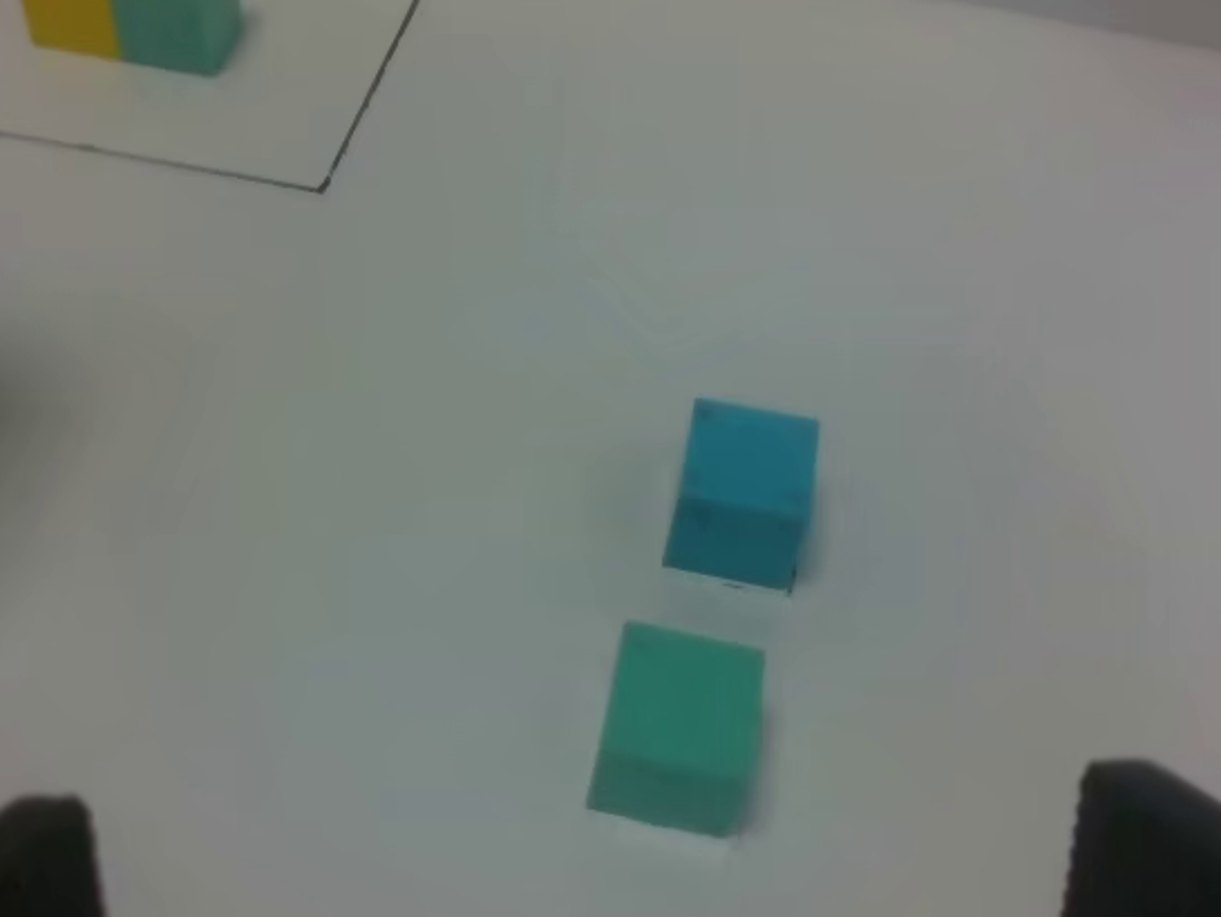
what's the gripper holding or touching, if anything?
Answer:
it isn't holding or touching anything that can be seen.
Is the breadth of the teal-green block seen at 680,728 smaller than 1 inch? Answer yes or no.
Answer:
No
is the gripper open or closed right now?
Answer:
it's open
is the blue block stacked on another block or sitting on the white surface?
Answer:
it's sitting on the white surface by itself, not stacked.
